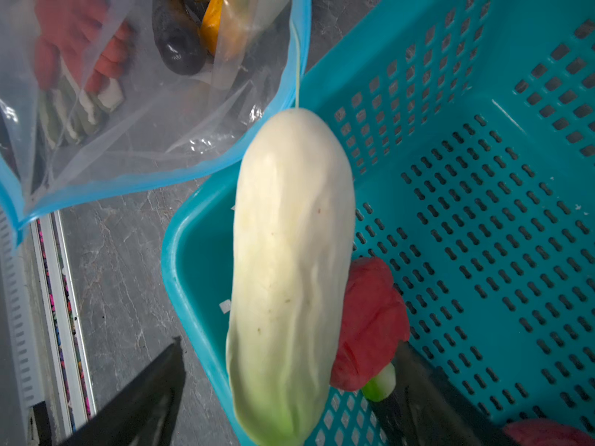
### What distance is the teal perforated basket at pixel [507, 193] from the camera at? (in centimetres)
Maybe 18.6 cm.

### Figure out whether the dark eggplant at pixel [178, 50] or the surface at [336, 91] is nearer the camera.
Going with the surface at [336, 91].

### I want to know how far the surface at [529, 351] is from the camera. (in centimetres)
Somewhere near 17.9 cm.

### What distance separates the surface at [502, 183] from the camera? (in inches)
About 7.3 in.

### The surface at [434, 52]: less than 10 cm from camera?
No.

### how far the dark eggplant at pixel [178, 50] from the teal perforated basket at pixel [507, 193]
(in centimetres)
It's about 28.6 cm.

